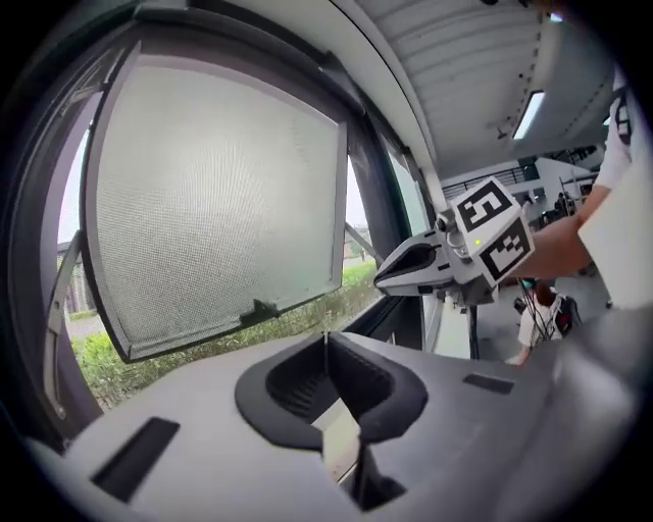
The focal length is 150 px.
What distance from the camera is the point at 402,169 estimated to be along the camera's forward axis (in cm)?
134.9

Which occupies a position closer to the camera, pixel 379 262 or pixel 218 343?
pixel 218 343

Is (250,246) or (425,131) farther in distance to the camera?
(425,131)

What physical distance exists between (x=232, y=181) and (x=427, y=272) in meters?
0.47

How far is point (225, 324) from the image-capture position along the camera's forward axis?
15.02 inches

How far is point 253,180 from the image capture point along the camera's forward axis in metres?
0.39

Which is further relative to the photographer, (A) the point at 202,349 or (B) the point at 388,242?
(B) the point at 388,242

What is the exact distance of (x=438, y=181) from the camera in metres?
2.39

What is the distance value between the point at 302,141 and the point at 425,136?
239.6 cm

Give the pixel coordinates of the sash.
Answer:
(214, 184)

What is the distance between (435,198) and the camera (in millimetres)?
2455

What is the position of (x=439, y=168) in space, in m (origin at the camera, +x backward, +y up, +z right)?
(-2.866, 2.166, 2.714)

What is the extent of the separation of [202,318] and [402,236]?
0.70 metres

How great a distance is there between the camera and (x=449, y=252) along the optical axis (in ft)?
0.50

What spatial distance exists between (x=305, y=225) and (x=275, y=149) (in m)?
0.28

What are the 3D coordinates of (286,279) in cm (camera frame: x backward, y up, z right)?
(-54.6, -7.4, -14.0)

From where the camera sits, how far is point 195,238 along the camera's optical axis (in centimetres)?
31.4

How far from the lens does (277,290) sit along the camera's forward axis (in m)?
0.52
